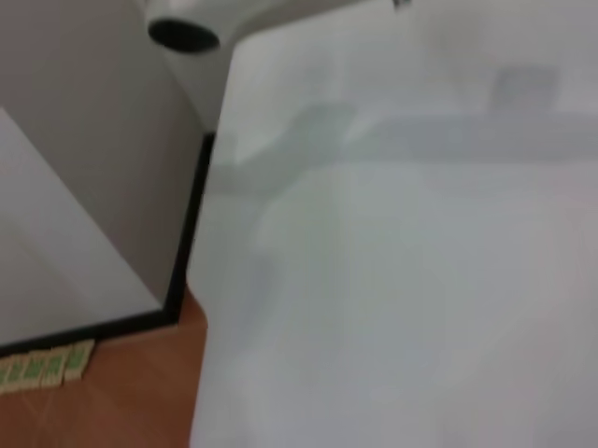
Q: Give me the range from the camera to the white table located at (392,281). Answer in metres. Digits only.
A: 0.339
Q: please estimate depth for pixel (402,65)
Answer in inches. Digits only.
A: 20.1
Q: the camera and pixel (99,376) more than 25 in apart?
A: yes
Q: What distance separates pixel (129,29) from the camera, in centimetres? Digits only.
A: 135.7
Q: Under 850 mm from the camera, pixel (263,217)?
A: yes
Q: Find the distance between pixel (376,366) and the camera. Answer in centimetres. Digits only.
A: 30.3
